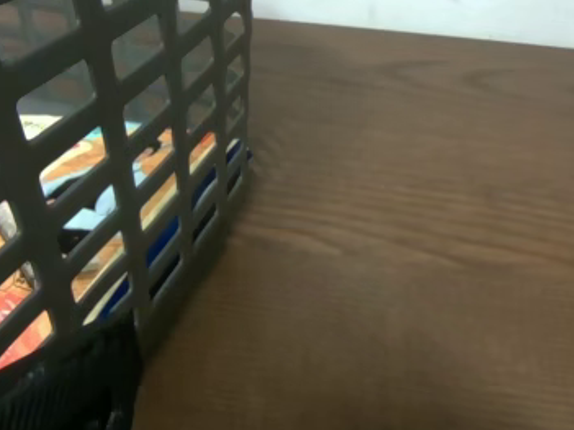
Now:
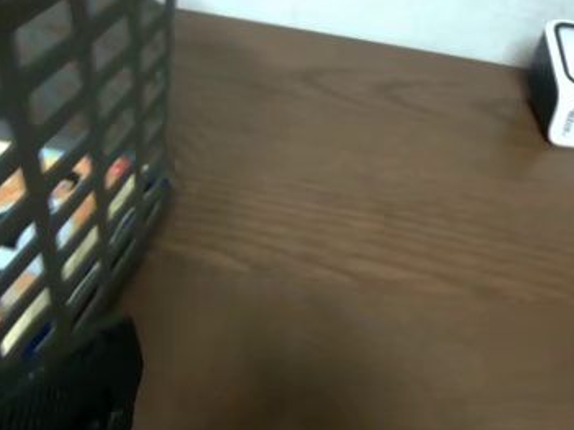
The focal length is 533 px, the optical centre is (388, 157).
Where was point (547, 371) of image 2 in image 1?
out of view
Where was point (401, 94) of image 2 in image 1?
[490, 81]
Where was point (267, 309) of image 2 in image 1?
[363, 294]
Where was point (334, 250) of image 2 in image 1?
[433, 233]
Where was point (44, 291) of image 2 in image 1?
[121, 238]
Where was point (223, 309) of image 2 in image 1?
[314, 294]
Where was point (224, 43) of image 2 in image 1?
[303, 45]
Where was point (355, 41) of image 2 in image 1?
[436, 37]
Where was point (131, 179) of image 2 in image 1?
[214, 135]
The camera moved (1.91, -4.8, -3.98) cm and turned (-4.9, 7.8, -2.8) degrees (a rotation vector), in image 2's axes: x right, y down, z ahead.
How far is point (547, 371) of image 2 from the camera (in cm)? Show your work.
Match in image 1: out of view, so can't triangulate
Estimated depth ~ 34.7 cm
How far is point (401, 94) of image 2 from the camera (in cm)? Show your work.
Match in image 1: (490, 81)
Lens distortion: small
Corrected for the turn = (490, 81) rotated by (4.9, -7.8, 2.8) degrees = (422, 39)
Shift in y = 39 - 94 = -55 px
Pixels from centre = 39 - 157 = -118 px
Depth = (focal length * move down - pixels from centre * move ahead) / shift = (533 * (-4.8) - (-118) * (-3.98)) / (-55) = (-2558.4 - 469.64) / (-55) = -3028.04 / (-55) = 55.1 cm
